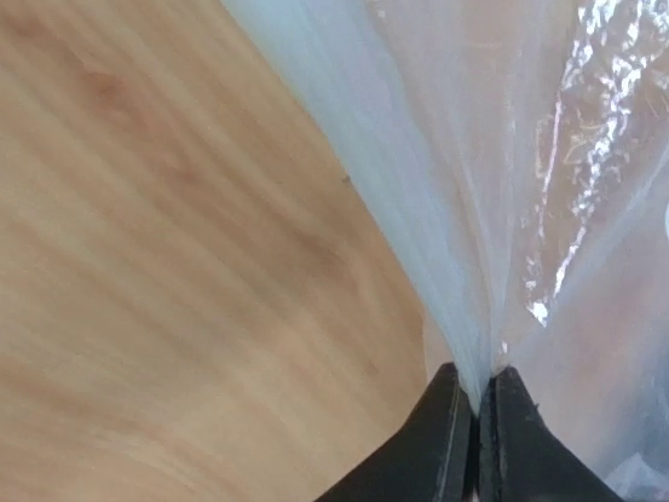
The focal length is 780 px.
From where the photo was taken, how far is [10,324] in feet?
0.533

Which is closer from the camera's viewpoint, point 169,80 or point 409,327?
point 169,80

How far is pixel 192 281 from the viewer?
0.582ft

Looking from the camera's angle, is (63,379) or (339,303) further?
(339,303)

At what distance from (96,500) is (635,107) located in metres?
0.159

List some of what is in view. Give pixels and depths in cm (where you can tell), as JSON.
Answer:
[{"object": "clear zip-top bag", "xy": [655, 97]}, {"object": "whitish zipper", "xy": [300, 62], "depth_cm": 17.4}]

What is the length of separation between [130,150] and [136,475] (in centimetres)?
7.3

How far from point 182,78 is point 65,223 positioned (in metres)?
0.036

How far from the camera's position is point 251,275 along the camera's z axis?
0.184 meters

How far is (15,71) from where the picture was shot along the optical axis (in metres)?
0.152

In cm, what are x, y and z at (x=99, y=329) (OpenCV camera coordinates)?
(-4.7, 1.7, 17.1)

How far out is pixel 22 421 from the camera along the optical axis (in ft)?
0.551

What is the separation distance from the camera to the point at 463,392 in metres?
0.122

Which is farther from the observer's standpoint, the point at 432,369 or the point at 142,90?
the point at 432,369

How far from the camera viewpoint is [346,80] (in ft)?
0.571

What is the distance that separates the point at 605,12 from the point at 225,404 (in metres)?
0.132

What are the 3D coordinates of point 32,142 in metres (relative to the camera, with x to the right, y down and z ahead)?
(-0.054, -0.020, 0.156)

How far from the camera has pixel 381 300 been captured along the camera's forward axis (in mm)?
203
